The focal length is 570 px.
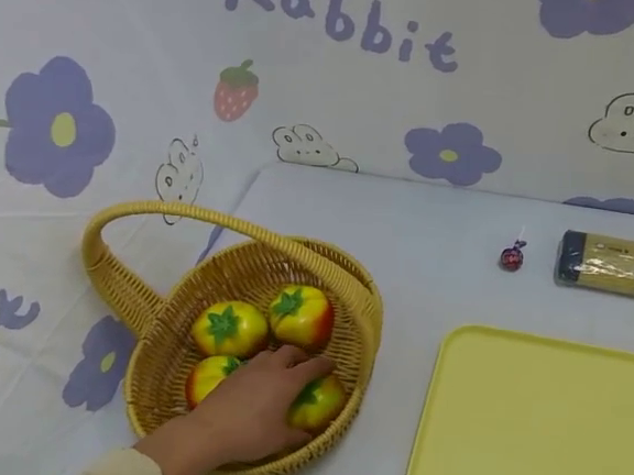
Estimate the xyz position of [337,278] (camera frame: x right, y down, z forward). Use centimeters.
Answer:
(1.5, 3.2, 40.1)

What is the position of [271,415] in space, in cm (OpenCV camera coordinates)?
(-3.5, 15.4, 45.0)

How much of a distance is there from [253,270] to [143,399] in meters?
0.195

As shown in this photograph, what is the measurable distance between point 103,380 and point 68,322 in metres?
0.109

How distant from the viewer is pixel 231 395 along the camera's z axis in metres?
0.451

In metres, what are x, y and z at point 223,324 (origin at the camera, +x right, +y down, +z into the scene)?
(-0.092, 0.096, 0.582)

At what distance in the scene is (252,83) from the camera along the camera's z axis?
2.337 ft

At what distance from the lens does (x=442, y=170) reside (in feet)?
2.345

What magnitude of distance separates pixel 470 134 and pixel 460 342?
0.275 m

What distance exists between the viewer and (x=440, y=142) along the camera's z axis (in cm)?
69.2

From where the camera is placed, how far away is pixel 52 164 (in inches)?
17.65

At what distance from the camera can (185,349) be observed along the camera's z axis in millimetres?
638

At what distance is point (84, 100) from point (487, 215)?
0.460m

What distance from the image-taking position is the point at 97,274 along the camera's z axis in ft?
1.667

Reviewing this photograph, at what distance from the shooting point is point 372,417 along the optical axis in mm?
552

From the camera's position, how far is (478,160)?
2.237 ft
